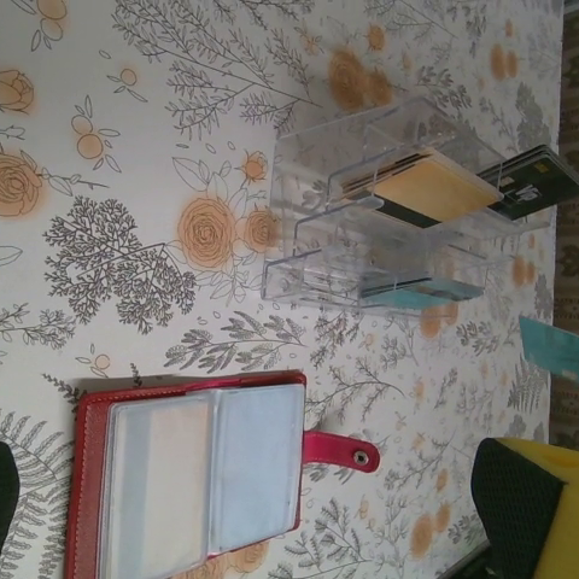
Prompt: What's the spacing between the jaw tips and the wallet at column 186, row 477? Give it in millimetres.
Response: roughly 169 mm

Prompt: How far to go forward till I'm level with the teal credit card at column 572, row 356? Give it in millimetres.
Response: roughly 144 mm

Prompt: To center the gripper on the teal credit card at column 572, row 356, go left or right?
Response: right

